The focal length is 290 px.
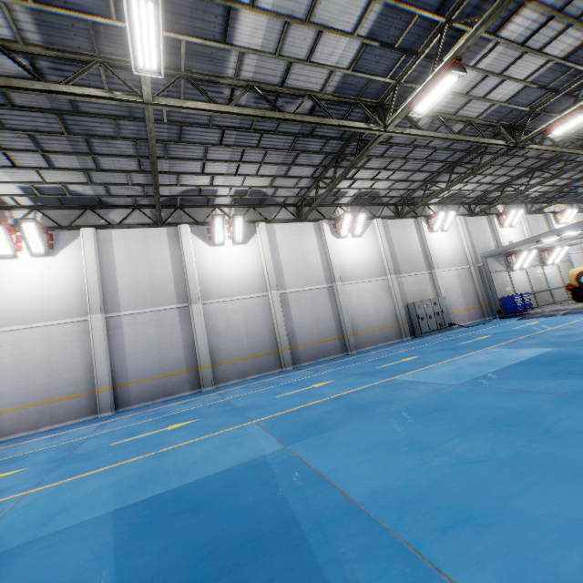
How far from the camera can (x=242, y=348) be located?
14.4 metres

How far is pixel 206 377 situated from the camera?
43.6 ft

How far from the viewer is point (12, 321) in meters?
11.4

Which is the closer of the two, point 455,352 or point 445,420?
point 445,420

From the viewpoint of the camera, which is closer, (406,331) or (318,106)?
(318,106)

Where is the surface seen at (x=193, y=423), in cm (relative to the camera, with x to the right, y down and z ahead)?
(-254, 342, 757)

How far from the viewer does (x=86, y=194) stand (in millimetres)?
12375

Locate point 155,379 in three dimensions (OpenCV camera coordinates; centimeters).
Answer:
(-595, 384, 1273)

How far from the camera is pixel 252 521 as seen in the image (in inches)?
116

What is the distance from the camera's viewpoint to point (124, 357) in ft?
40.9

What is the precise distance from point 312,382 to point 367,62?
33.3 ft

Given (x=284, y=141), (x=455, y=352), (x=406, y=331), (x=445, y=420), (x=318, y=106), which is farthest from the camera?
(x=406, y=331)

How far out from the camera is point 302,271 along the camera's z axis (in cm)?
1652

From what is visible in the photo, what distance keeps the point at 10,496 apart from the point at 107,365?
759cm

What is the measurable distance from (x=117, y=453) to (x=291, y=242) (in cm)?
1269

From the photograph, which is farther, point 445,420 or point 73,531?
point 445,420

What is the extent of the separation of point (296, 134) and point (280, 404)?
9.64m

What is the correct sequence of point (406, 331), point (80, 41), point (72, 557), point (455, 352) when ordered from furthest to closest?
point (406, 331), point (455, 352), point (80, 41), point (72, 557)

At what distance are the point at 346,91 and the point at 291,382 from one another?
10241 millimetres

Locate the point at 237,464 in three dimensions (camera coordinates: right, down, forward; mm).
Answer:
(-823, 2621, 4426)

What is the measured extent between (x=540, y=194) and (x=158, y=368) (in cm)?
3180

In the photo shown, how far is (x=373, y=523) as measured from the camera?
2.57 metres

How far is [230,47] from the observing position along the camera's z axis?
292 inches
